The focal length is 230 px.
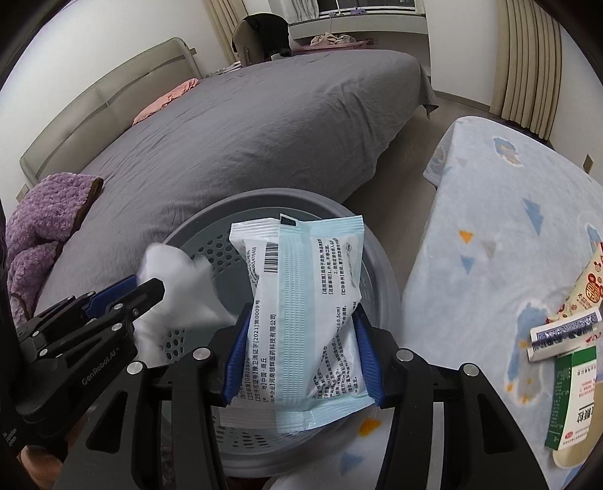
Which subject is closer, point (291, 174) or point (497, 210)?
point (497, 210)

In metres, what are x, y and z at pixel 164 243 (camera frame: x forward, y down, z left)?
(0.236, -0.016, 0.162)

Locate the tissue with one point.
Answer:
(173, 279)

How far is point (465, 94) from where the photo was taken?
1134mm

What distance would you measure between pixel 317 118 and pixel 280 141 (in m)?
0.107

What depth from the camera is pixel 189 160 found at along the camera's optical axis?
33.7 cm

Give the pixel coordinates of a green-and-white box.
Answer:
(571, 396)

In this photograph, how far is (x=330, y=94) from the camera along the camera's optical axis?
16.54 inches

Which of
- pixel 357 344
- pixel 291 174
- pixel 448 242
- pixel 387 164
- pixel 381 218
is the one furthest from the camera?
pixel 387 164

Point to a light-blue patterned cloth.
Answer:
(509,234)

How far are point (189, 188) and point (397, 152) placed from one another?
3.428 ft

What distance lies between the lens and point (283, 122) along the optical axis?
0.369 metres

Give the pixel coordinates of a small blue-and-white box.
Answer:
[563, 334]

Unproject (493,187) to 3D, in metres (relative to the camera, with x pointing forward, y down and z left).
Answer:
(0.195, -0.082, -0.225)

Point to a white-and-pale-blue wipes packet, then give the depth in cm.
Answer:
(302,302), 9.9 cm

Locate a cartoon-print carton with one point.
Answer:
(592, 283)

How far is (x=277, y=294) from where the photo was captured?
0.099m

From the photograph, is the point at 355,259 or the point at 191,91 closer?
the point at 355,259

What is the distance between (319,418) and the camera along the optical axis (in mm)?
87

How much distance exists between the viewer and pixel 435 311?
148 millimetres

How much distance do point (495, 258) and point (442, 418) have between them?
14.0 cm

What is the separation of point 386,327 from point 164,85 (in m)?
2.403

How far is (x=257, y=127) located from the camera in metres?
0.358
